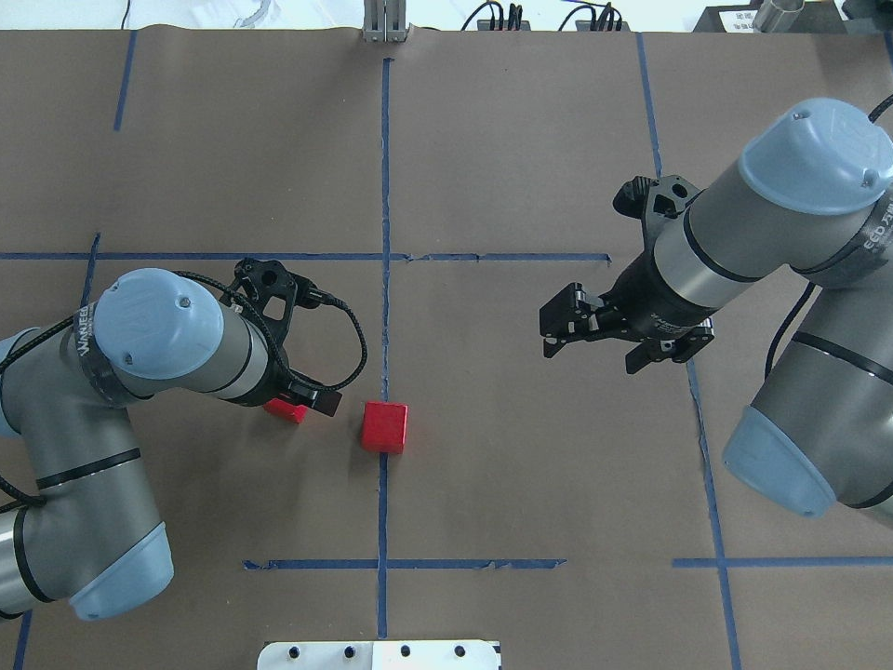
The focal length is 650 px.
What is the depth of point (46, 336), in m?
0.478
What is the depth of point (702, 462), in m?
0.798
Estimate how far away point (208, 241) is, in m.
0.902
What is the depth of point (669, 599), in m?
0.744
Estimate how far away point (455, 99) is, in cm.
99.1
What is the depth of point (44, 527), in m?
0.468
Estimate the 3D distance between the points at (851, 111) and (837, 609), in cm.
60.7
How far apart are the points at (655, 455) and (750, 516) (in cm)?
12.7
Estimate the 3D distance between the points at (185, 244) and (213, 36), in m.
0.372
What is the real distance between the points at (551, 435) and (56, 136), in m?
0.832
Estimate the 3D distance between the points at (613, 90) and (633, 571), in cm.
69.5
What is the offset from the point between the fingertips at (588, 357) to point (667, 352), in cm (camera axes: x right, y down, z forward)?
6.6, -0.7, -3.8
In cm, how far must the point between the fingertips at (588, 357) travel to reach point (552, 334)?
8.4
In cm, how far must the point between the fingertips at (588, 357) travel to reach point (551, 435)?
17.8
